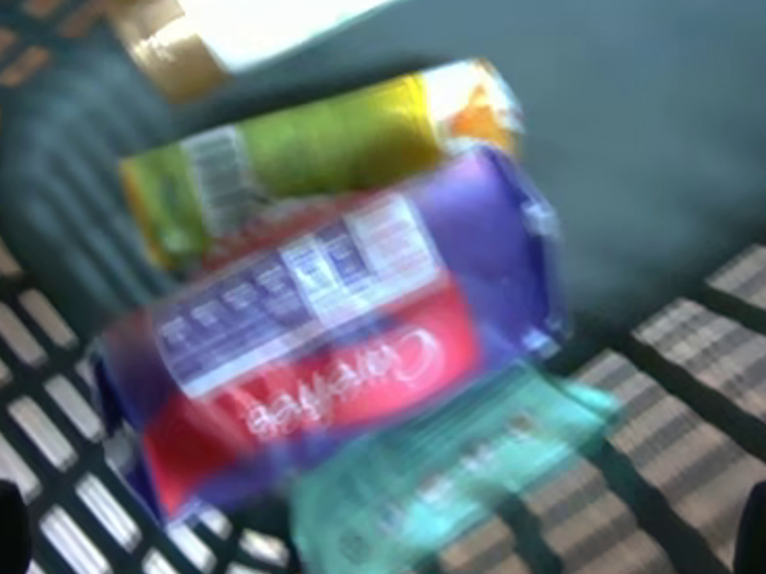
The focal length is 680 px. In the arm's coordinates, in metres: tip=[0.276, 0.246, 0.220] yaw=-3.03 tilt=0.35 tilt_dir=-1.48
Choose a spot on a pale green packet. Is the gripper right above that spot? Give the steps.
Pale green packet: at (413, 485)
Going straight down, the gripper lands at: (364, 385)
Gap right in the picture ≈ 0.018 m
Gap up in the picture ≈ -0.055 m
Picture right, in the arm's axes = (cos(yaw), sin(yaw)) = (cos(-3.03), sin(-3.03)) = (-0.994, -0.111)
Picture up, in the arm's axes = (-sin(yaw), cos(yaw)) = (0.111, -0.994)
Move = gap right × picture right + gap up × picture up = 0.018 × (-0.994, -0.111) + (-0.055) × (0.111, -0.994) = (-0.024, 0.053) m
New position = tip + move = (0.276, 0.246) + (-0.024, 0.053) = (0.252, 0.299) m
Length of the move = √((-0.024)² + 0.053²) = 0.058 m
Lined up (within 0.02 m)? 0.058 ≥ 0.02, so no
